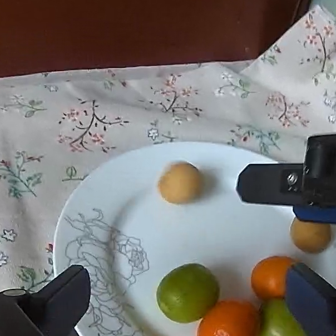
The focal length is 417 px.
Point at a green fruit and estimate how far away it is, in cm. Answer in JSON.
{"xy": [186, 292], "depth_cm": 19.9}
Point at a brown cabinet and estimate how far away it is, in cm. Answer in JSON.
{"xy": [77, 9], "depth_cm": 31.6}
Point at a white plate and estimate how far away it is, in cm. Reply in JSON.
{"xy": [110, 209], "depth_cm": 25.5}
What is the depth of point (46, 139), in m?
0.30
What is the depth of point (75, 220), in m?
0.24
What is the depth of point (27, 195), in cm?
25.9
